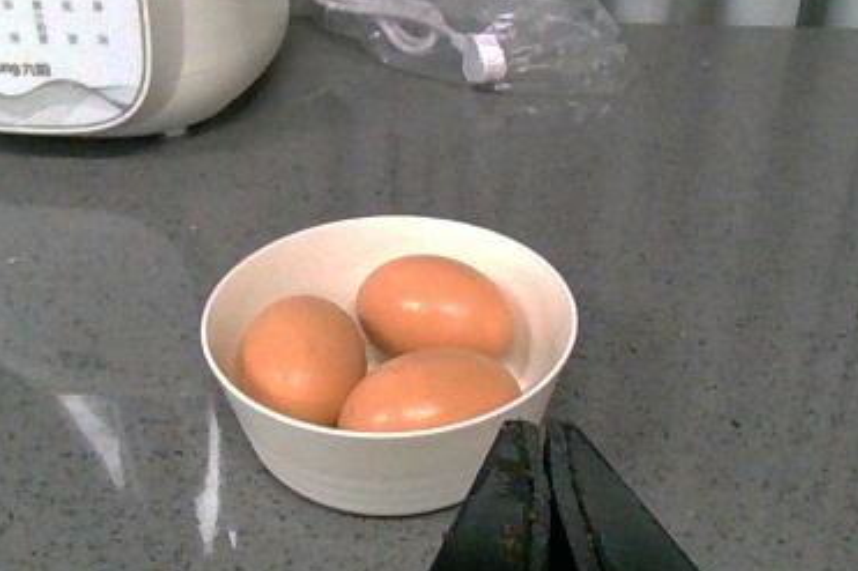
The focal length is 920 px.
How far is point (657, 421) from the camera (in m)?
0.32
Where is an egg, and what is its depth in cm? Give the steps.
Pixel: (426, 389)
Edges: (347, 397), (515, 379)
Size in the image = sqrt((515 - 347)^2 + (397 - 379)^2) = 169 px
Actual size: about 5.1 cm
Depth = focal length * actual size / size in the image = 920 * 5.1 / 169 = 27.8 cm
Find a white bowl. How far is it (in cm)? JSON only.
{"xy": [364, 472], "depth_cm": 25.9}
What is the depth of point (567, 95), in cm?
58.2
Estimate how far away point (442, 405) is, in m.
0.26
